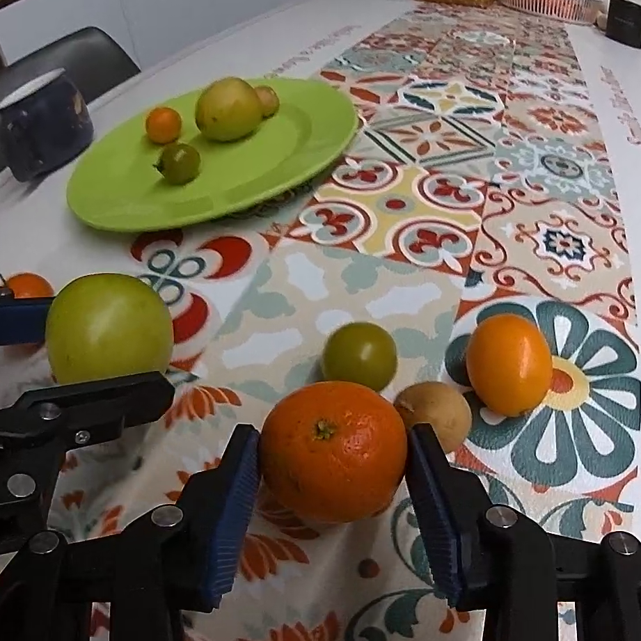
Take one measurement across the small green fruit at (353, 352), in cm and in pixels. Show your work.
Physical size ≈ 2.8 cm
Opposite edges: (323, 346), (398, 362)
Apparent size = √((398 − 323)² + (362 − 346)²) = 77 px
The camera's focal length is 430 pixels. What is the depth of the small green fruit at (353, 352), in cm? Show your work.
Distance = focal length × physical size / apparent size = 430 × 2.8 / 77 = 15.6 cm
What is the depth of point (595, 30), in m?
0.622
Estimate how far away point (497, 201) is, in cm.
23.7
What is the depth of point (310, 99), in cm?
31.0
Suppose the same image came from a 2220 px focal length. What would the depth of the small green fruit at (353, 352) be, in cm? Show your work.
Distance = focal length × physical size / apparent size = 2220 × 2.8 / 77 = 80.7 cm
